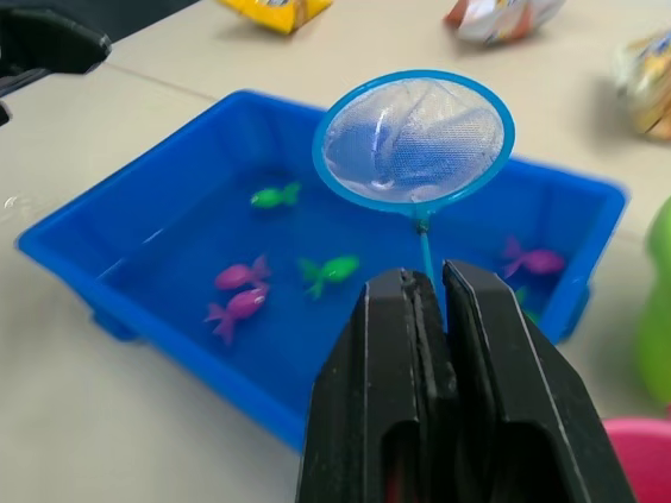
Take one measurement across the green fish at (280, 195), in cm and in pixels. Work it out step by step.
Actual span ≈ 3.8 cm
Edges: (250, 202), (298, 192)
Apparent span = √((298 - 250)² + (202 - 192)²) = 49 px
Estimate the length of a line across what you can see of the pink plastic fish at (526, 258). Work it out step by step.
Actual span ≈ 3.2 cm
Edges: (506, 258), (562, 258)
Apparent span = 562 - 506 = 56 px
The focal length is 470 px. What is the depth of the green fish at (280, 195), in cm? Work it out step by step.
Depth = focal length × actual span / apparent span = 470 × 3.8 / 49 = 36.4 cm
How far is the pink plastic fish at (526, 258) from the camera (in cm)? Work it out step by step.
Depth = focal length × actual span / apparent span = 470 × 3.2 / 56 = 26.9 cm
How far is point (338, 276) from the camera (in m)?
0.303
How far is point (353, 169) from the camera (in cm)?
18.5
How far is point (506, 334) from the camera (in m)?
0.066
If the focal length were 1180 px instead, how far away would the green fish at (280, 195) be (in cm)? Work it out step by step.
Depth = focal length × actual span / apparent span = 1180 × 3.8 / 49 = 91.5 cm
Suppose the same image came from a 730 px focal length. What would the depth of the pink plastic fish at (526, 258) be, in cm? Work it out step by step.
Depth = focal length × actual span / apparent span = 730 × 3.2 / 56 = 41.7 cm
